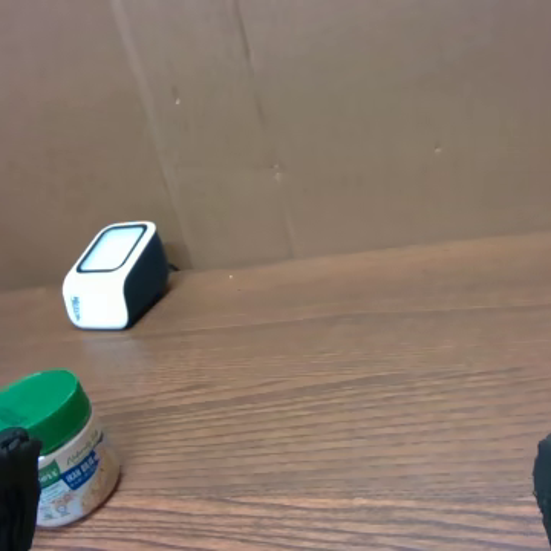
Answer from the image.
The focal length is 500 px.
**Question:** To bring the white barcode scanner to the middle of the view, should the image content be dragged right or left?
**Answer:** right

**Question:** Dragging the jar to the left in the image: away from the centre or toward the centre?
**Answer:** away from the centre

